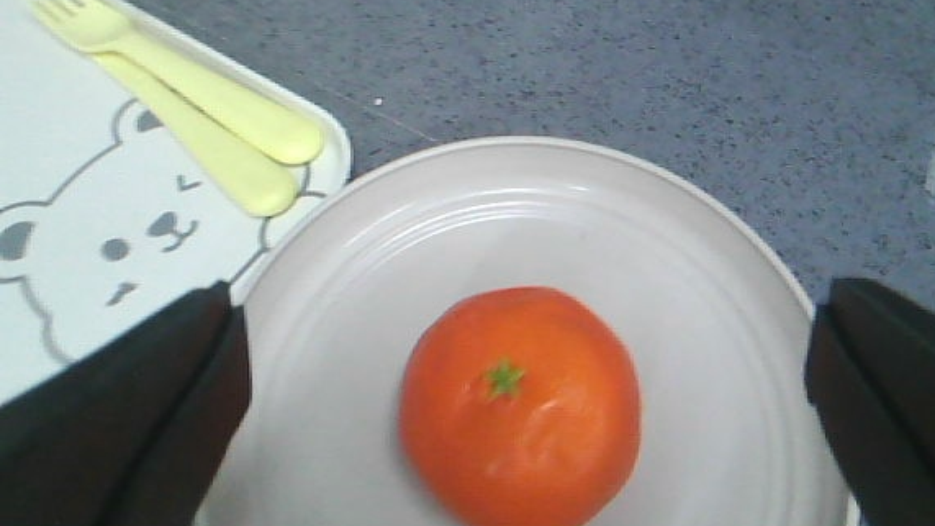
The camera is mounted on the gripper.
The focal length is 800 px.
1. For a robot that picked up the orange near (518, 392), which way would it carry it to reach the plate near (737, 490), left or right in the frame?
right
2. Does the width of the orange near (518, 392) fall short of 50 mm?
no
3. Ignoring horizontal offset, is the plate near (737, 490) down or up from the orange near (518, 392) in the frame?
down
